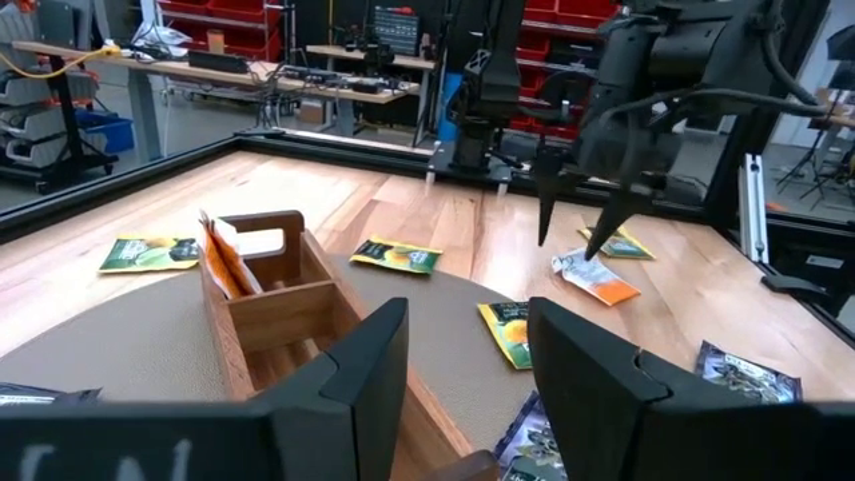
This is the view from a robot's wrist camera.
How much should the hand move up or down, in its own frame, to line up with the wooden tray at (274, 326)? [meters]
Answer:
0.081 m down
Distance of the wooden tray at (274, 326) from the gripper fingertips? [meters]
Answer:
0.187 m
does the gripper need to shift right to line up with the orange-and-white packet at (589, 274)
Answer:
Yes
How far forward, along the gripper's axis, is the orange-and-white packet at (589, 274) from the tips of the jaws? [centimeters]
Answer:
30.2 cm
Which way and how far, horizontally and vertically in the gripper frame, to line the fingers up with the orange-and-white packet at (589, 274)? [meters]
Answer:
0.148 m right, 0.121 m down
